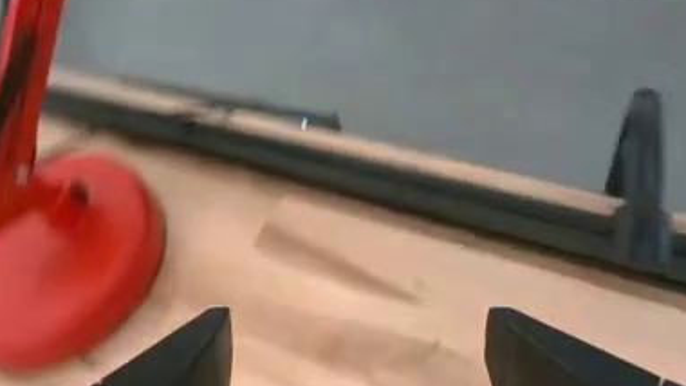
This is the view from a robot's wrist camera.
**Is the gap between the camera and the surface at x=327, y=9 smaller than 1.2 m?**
No.

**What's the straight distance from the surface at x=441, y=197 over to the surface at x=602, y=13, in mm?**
The distance is about 1500 mm.

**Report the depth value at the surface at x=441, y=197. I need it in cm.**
That's 32.5 cm.

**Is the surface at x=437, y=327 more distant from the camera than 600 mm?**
No.

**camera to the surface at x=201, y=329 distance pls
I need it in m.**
0.092 m from the camera.

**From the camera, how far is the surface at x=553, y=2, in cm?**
Maybe 167.2 cm.

